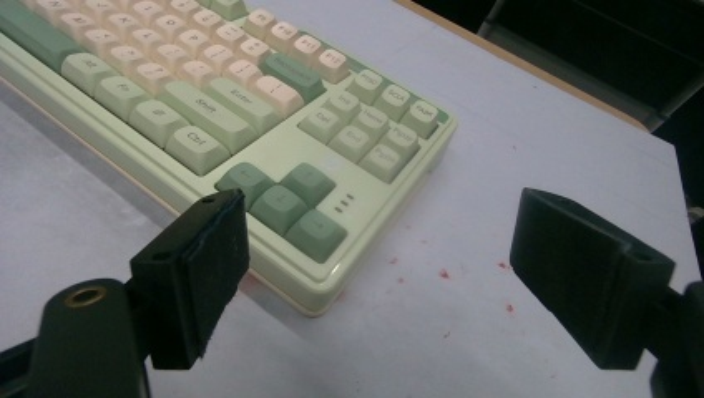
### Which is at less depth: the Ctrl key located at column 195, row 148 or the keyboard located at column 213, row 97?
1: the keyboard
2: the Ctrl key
2

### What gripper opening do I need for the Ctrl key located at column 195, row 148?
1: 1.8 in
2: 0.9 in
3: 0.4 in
2

